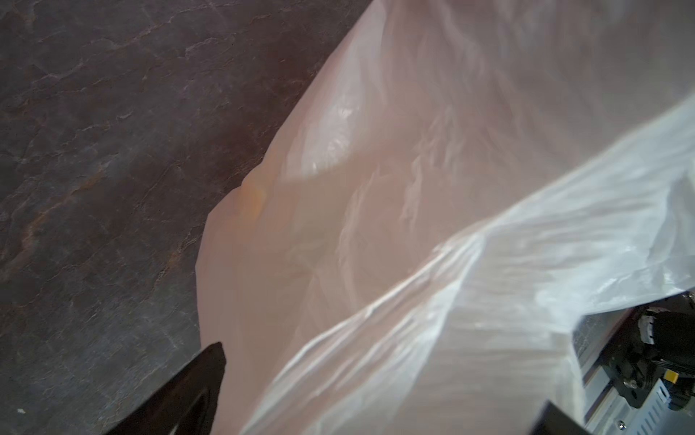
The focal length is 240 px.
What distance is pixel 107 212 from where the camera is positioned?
0.22 metres

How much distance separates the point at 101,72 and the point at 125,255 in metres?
0.17

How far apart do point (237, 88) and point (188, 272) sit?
190 millimetres

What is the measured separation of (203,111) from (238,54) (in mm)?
76

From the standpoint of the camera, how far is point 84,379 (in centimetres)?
20.1

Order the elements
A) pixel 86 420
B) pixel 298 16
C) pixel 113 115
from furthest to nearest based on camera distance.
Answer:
pixel 298 16, pixel 113 115, pixel 86 420

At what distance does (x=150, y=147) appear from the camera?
0.794 feet

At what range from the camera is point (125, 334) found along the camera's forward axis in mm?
212

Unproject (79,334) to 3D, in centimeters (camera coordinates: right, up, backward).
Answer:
(-22.4, -9.3, -20.5)

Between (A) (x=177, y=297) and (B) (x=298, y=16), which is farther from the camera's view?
(B) (x=298, y=16)

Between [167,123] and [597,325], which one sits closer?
[167,123]

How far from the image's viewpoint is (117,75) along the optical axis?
24.6cm

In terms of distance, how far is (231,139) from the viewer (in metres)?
0.26

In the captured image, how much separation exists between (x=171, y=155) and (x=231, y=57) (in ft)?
0.41

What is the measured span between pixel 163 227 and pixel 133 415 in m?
0.21

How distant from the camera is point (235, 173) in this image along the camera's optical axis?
257 mm

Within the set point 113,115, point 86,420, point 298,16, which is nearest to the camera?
point 86,420

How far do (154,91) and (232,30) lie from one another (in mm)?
108

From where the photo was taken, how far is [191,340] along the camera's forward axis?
22.3 centimetres

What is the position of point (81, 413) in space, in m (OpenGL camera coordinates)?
(-0.213, -0.150, -0.197)

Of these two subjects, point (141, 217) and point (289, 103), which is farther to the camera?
point (289, 103)

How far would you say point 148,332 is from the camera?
0.22 m

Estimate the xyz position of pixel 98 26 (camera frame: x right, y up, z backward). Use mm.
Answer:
(-253, 181, -250)
